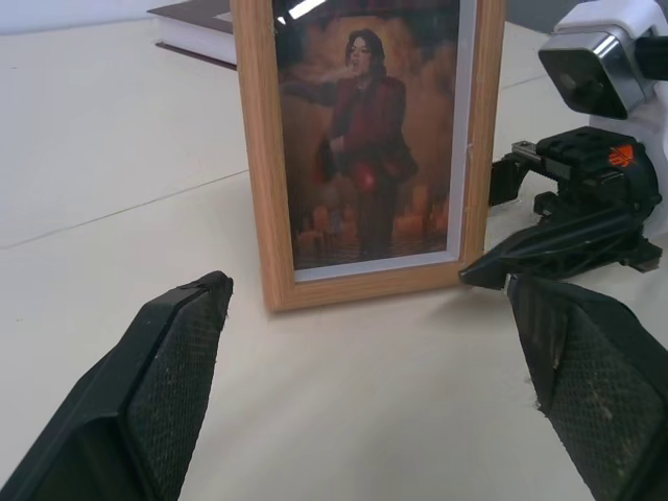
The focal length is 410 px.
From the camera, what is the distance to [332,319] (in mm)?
230

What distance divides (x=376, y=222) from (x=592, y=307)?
0.512ft

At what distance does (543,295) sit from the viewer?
8.6cm

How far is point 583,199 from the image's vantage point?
0.726 ft

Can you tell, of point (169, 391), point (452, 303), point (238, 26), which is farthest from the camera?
point (452, 303)

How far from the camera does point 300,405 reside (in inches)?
7.46

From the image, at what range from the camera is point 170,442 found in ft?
0.224

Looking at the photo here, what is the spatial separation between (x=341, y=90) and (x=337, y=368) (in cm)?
13.7

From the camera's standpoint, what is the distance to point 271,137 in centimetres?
19.4

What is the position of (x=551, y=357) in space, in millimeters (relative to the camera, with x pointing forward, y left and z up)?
(82, -44, -21)

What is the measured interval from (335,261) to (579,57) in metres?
0.158

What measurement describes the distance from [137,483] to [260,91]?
0.164 m

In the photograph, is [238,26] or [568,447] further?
[238,26]

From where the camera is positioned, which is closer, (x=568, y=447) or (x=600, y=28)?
(x=568, y=447)

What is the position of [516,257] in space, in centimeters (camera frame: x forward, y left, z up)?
(20.6, -9.1, -0.3)

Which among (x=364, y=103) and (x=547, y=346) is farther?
(x=364, y=103)

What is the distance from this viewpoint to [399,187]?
22.1 cm

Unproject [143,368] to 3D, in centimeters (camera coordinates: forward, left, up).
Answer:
(6.2, 2.9, -1.8)

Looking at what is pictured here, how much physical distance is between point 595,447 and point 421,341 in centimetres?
15.3

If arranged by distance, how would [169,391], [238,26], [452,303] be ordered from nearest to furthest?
[169,391], [238,26], [452,303]

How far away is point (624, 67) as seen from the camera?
187 mm

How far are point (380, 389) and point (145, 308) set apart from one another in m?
0.146

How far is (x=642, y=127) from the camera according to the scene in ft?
0.675
